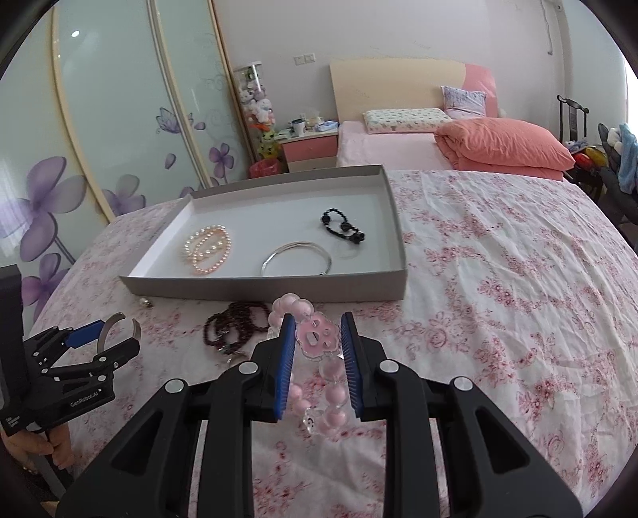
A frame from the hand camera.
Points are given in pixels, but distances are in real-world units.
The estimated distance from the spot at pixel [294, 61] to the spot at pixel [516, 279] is 88.9 in.
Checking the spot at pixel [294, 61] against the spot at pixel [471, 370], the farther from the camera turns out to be the spot at pixel [294, 61].
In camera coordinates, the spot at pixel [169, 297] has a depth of 9.3 in.
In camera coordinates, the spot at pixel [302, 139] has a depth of 69.4 in.
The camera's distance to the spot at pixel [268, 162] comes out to 78.1 in.
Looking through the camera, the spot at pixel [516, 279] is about 6.8 in away.
